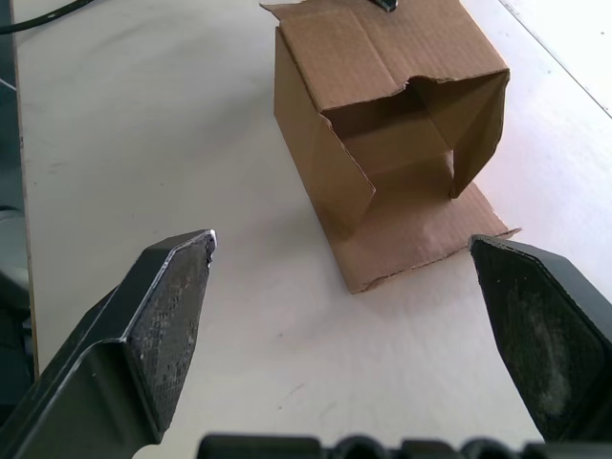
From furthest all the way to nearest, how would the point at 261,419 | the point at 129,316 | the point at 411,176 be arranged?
the point at 411,176
the point at 261,419
the point at 129,316

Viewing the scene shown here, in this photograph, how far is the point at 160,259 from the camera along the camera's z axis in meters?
0.072

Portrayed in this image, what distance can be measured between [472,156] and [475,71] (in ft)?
0.151

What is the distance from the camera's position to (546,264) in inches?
2.85

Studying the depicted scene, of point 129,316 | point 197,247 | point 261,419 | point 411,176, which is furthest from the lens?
point 411,176

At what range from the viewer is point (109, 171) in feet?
0.679

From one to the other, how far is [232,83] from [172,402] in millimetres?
212

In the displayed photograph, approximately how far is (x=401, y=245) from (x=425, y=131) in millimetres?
81

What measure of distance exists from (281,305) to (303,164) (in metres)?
0.078

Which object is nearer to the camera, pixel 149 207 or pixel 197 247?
pixel 197 247

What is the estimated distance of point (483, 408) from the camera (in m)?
0.156

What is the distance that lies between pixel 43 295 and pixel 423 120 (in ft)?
0.765

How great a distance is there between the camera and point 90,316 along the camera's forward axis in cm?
6.2

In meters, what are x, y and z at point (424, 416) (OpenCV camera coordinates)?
(0.049, 0.079, 0.155)

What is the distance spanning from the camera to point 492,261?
90 mm

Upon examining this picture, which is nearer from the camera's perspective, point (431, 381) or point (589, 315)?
point (589, 315)

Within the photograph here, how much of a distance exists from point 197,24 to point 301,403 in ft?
0.853

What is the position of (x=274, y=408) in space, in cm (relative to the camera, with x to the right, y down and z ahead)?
(-1.4, 7.5, 15.5)

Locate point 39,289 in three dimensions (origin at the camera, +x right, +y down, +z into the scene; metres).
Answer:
(-0.129, 0.029, 0.174)

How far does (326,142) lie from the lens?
16.8cm

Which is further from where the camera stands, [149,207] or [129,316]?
[149,207]

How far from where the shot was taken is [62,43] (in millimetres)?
254

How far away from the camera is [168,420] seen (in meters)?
0.071
